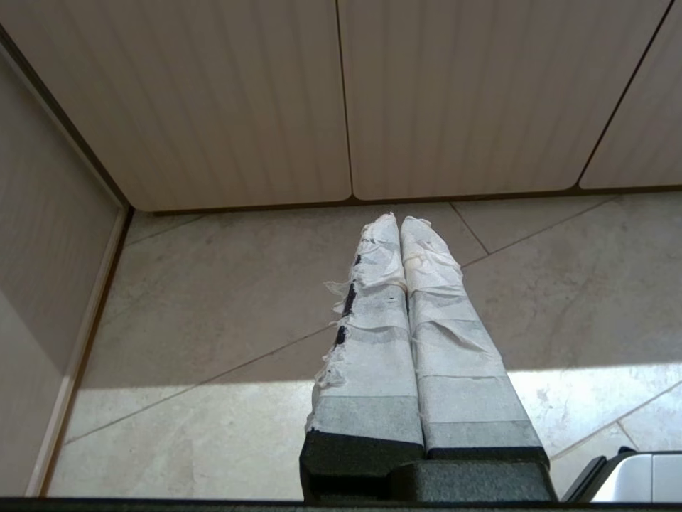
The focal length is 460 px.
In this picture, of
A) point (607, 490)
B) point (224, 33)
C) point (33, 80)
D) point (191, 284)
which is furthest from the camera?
point (191, 284)

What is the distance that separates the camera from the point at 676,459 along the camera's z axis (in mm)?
412

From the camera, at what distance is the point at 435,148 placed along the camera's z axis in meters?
0.766

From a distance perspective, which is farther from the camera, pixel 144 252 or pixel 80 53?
pixel 144 252

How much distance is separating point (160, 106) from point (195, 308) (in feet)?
1.125

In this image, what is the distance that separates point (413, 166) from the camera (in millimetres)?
804

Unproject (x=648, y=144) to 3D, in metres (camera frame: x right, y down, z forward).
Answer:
(0.524, -0.190, 0.759)

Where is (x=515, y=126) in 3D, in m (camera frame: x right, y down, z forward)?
(0.279, -0.207, 0.725)

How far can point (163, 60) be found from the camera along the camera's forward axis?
622 millimetres

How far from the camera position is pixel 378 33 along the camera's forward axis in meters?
0.591

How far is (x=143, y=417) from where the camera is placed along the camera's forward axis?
2.381ft

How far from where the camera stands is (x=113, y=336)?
807mm

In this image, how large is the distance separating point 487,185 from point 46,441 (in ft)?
2.731

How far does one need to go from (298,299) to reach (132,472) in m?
0.365

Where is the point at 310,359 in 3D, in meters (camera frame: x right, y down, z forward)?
(-0.050, 0.172, 0.763)

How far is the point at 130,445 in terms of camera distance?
0.704 meters

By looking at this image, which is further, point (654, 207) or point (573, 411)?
point (654, 207)

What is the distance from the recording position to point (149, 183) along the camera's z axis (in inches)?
32.61

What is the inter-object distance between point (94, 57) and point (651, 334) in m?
0.936

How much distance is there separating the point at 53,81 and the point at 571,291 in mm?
870

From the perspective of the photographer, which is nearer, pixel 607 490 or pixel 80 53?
pixel 607 490

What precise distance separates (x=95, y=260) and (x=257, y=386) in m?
0.377

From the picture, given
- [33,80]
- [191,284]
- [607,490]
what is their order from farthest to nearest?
[191,284]
[33,80]
[607,490]
